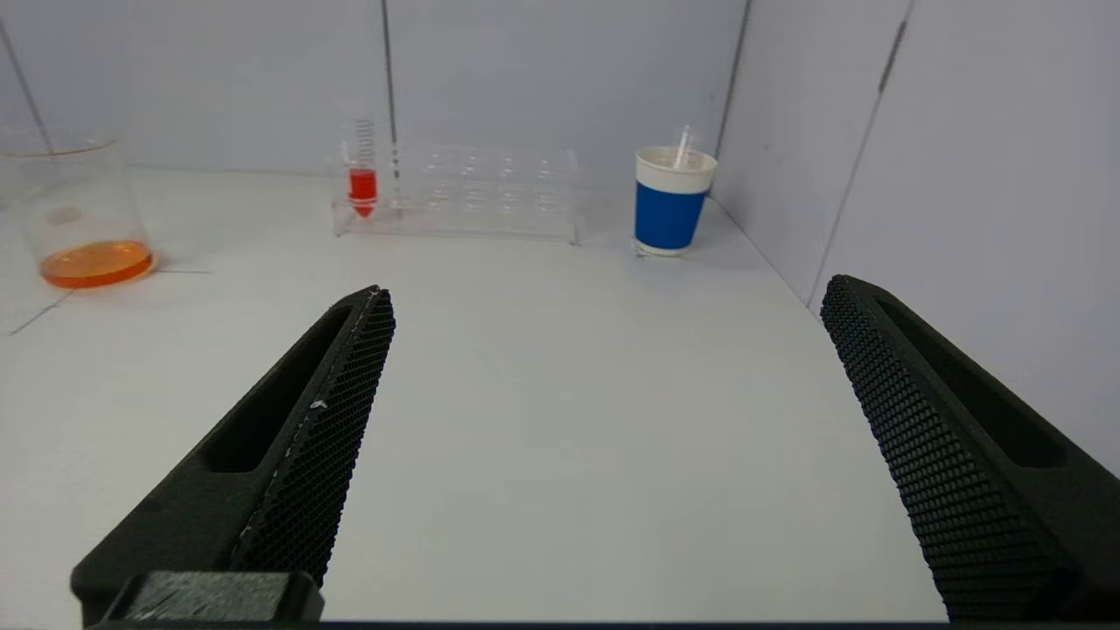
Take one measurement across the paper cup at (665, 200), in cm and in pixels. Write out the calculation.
Real size ≈ 6.3 cm
Opposite edges: (636, 200), (703, 201)
Size in pixels = √((703 - 636)² + (201 - 200)²) = 67 px
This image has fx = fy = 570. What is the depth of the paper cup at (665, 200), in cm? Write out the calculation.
Depth = focal length × real size / size in pixels = 570 × 6.3 / 67 = 53.6 cm
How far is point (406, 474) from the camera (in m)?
0.302
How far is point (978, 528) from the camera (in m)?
0.076
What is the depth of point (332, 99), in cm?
65.3
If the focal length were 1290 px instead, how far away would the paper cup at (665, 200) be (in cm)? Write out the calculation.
Depth = focal length × real size / size in pixels = 1290 × 6.3 / 67 = 121.3 cm
